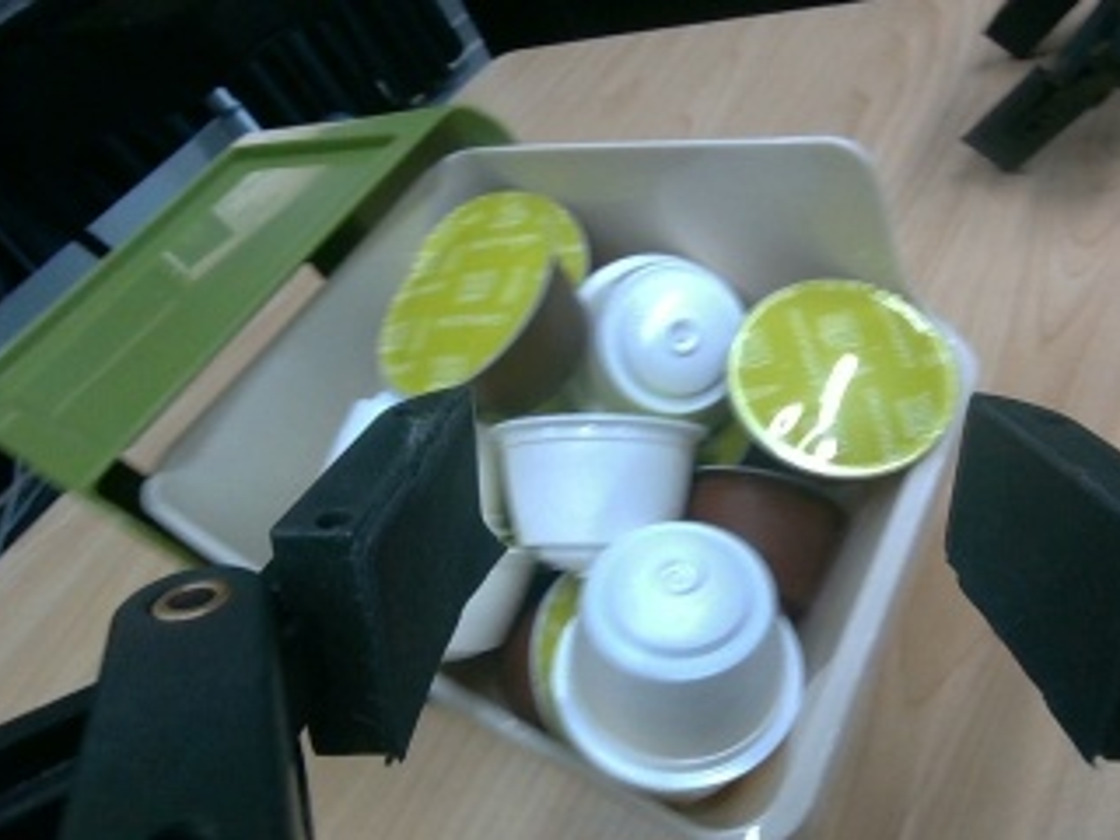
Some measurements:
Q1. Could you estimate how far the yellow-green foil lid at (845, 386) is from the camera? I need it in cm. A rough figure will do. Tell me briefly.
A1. Depth: 18 centimetres.

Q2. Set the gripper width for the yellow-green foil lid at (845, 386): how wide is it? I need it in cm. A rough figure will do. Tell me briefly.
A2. Close to 5 centimetres.

